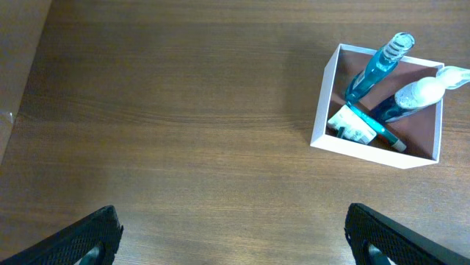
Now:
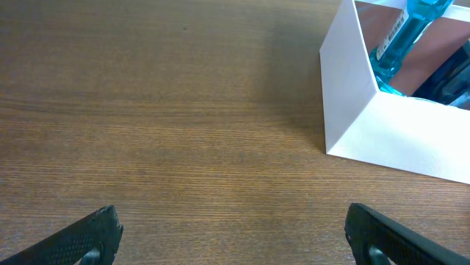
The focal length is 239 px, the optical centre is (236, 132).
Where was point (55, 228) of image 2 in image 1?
[194, 175]
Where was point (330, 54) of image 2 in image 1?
[325, 82]
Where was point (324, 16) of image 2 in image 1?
[338, 29]
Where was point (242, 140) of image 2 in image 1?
[268, 137]
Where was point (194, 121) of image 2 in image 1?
[245, 126]
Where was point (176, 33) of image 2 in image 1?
[232, 59]
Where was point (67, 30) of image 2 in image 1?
[170, 62]
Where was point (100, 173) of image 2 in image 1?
[206, 153]
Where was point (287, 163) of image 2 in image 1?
[289, 149]
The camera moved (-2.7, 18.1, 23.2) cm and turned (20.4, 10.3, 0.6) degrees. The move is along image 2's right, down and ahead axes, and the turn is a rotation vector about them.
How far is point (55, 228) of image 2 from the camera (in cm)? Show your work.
In image 1: (194, 175)
Lens distortion: small
Corrected for the turn = (194, 175) rotated by (-20.4, -10.3, -0.6) degrees = (138, 280)
Disparity in x = 138 - 55 = 83 px
Pixels from centre = 138 - 236 = -98 px
Depth = (focal length * move right - pixels from centre * move ahead) / disparity = (239 * (-2.7) - (-98) * 23.2) / 83 = (-645.3 - (-2273.6)) / 83 = 1628.3 / 83 = 19.6 cm
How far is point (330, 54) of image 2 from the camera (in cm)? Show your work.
In image 1: (325, 82)
Lens distortion: small
Corrected for the turn = (325, 82) rotated by (-20.4, -10.3, -0.6) degrees = (278, 168)
Disparity in y = 168 - 54 = 114 px
Pixels from centre = 168 - 132 = 36 px
Depth = (focal length * move down - pixels from centre * move ahead) / disparity = (239 * 18.1 - 36 * 23.2) / 114 = (4325.9 - 835.2) / 114 = 3490.7 / 114 = 30.6 cm
